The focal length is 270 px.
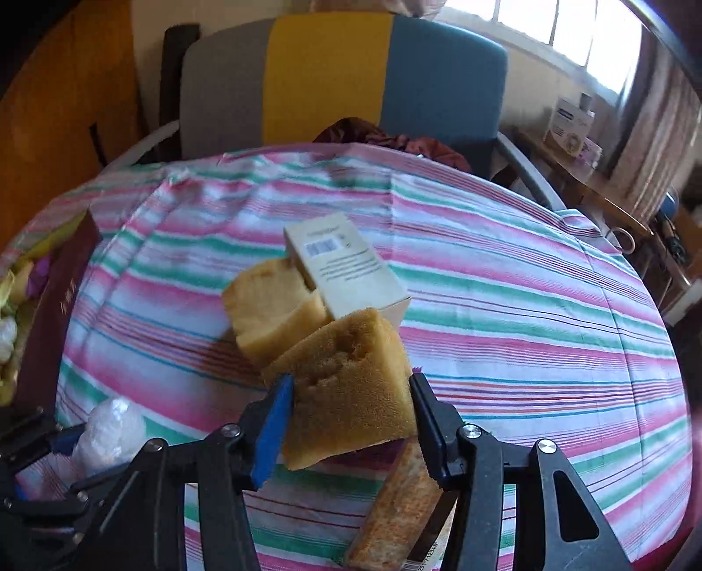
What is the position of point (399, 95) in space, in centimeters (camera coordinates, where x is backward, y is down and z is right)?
(-60.4, -62.5, 14.7)

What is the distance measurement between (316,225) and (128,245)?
0.26m

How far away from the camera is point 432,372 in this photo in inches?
7.47

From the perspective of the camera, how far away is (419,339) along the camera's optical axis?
0.21 meters

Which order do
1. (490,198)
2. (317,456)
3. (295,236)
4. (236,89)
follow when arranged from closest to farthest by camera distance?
1. (317,456)
2. (295,236)
3. (490,198)
4. (236,89)

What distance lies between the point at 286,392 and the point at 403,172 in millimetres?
337

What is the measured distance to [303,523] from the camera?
4.76 inches

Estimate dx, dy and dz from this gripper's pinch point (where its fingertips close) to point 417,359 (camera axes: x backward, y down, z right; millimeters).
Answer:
(-66, 2, 49)

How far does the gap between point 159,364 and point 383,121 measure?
0.82 metres

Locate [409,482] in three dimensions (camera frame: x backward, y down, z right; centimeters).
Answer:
(-11.4, 8.9, 3.0)

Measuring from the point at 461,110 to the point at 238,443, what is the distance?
2.975 feet

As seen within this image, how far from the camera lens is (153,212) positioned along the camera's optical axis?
0.922 ft

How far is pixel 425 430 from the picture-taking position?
0.283ft

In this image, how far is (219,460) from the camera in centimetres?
6.1

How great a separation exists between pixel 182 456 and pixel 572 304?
36.9 cm

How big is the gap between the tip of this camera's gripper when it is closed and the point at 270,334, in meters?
0.05

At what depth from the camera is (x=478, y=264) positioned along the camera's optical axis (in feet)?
0.85

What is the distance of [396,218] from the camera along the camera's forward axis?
0.945ft

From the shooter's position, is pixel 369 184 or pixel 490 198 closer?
pixel 369 184

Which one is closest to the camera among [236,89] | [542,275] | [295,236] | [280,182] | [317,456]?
[317,456]

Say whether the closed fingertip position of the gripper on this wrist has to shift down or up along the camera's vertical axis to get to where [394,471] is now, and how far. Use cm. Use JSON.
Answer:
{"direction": "down", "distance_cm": 4.7}

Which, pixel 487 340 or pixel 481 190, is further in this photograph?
pixel 481 190

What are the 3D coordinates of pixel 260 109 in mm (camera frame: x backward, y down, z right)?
(-670, -647, -292)

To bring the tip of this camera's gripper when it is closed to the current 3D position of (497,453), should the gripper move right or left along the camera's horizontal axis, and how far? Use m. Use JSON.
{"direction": "right", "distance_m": 0.043}

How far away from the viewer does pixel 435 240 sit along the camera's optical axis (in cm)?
27.4

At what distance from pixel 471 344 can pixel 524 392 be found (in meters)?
0.06

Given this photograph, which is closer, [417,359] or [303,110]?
[417,359]
